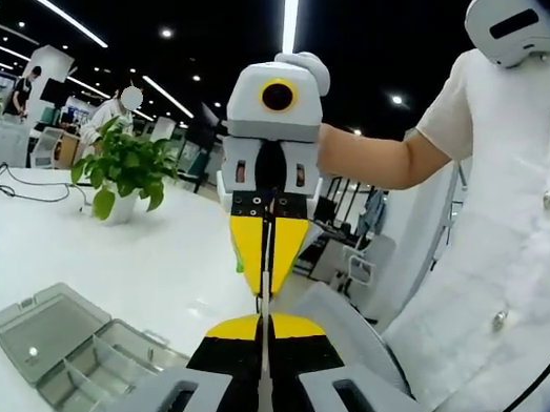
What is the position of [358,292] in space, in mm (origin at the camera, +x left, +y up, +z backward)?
(-1015, -1032, -2396)

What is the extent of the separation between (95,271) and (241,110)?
1.303ft

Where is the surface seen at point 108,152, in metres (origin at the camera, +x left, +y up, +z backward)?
(0.478, 0.162, -0.497)

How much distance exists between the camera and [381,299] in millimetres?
1936

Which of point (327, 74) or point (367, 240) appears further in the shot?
point (367, 240)

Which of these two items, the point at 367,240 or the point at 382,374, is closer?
the point at 382,374

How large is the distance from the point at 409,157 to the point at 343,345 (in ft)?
1.000

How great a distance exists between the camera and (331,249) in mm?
2860

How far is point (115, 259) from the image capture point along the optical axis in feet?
1.253

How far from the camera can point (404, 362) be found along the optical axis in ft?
0.476

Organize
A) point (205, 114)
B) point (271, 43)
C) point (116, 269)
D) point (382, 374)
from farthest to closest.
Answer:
point (271, 43)
point (205, 114)
point (116, 269)
point (382, 374)

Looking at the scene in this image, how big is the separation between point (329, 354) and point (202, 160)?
2.102m

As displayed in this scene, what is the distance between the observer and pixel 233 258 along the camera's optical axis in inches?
28.28

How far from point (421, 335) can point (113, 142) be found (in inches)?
30.68

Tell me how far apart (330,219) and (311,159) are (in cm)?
354.7

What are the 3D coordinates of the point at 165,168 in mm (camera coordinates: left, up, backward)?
(326, 115, -601)

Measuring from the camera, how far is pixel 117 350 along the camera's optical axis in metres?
0.183

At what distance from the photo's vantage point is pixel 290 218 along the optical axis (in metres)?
0.136

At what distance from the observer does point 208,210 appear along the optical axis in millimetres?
1334

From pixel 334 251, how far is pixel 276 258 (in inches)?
113.18

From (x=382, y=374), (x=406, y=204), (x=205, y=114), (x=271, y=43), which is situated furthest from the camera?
(x=271, y=43)

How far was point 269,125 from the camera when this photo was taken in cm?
16.8

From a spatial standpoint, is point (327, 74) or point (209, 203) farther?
point (209, 203)
